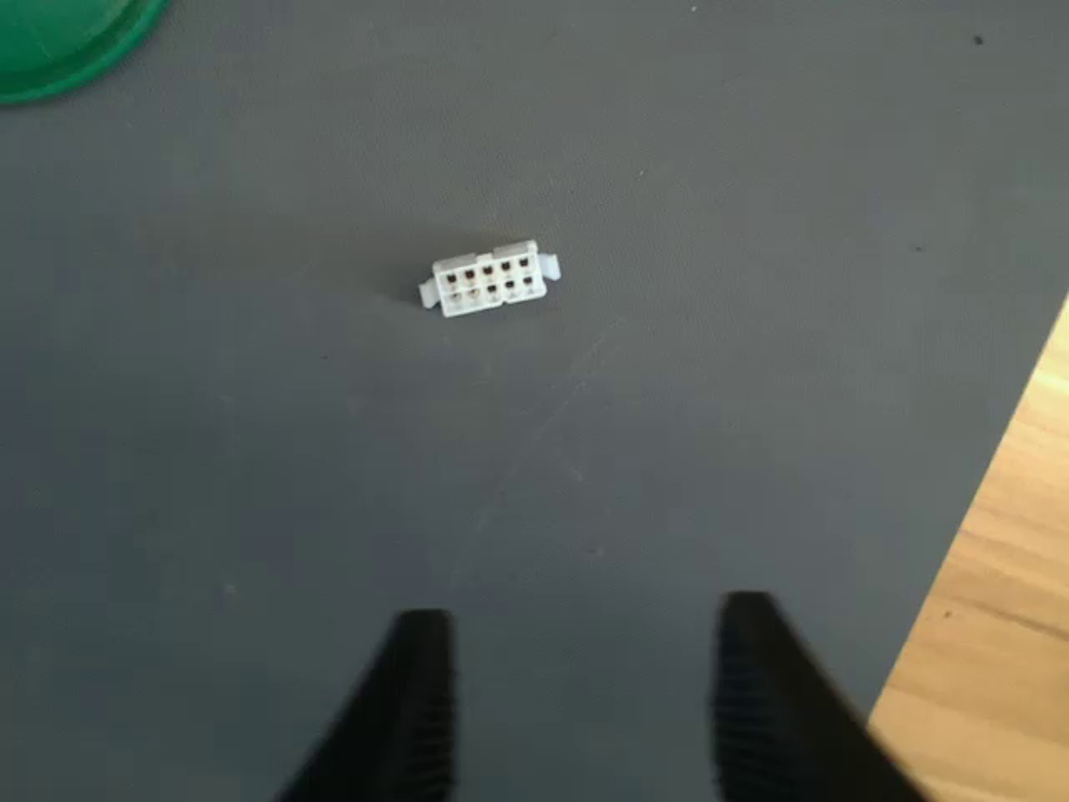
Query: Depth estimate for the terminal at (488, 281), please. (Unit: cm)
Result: 22.5cm
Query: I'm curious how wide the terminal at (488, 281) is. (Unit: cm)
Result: 1.2cm
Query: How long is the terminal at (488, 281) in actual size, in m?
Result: 0.033m
